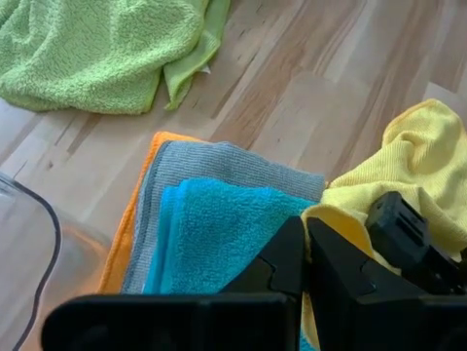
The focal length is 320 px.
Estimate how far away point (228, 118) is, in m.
0.305
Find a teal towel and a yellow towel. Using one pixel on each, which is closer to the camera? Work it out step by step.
Teal towel: at (223, 218), depth: about 20.1 cm
Yellow towel: at (421, 166), depth: about 30.2 cm
Comparison: 20.1 < 30.2
Answer: teal towel
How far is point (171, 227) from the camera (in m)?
0.196
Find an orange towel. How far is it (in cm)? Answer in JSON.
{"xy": [117, 263], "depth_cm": 23.3}
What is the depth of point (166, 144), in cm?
23.4
